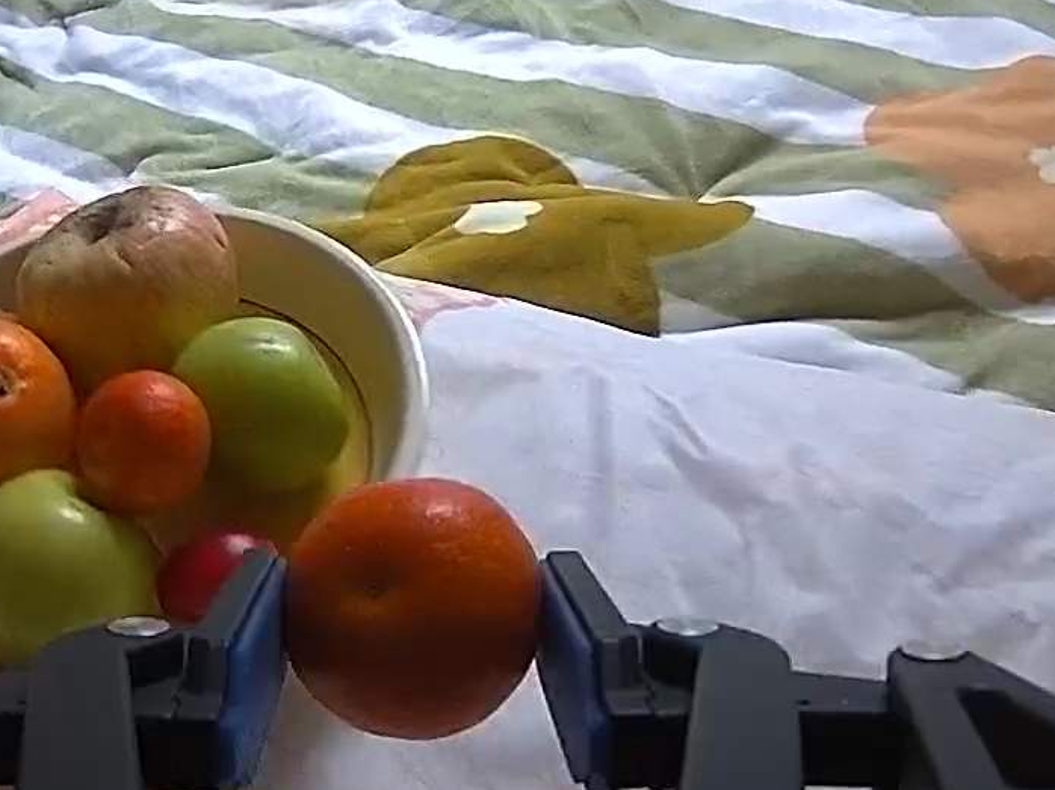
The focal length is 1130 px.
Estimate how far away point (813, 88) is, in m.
0.792
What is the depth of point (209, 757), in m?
0.094
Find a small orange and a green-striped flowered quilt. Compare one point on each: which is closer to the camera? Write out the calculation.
Small orange: at (408, 579), depth ≈ 12.6 cm
Green-striped flowered quilt: at (937, 121), depth ≈ 74.9 cm
Comparison: 12.6 < 74.9
Answer: small orange
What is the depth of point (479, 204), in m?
0.722
